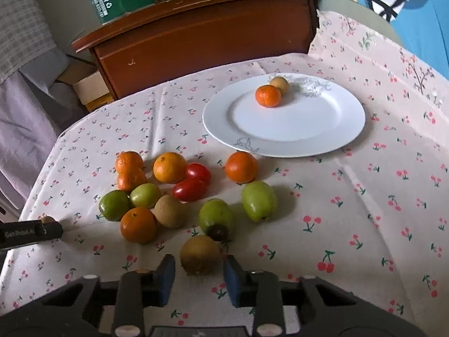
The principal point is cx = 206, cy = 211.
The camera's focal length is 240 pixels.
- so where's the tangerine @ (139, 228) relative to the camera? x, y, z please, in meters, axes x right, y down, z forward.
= (-0.048, 0.019, 0.193)
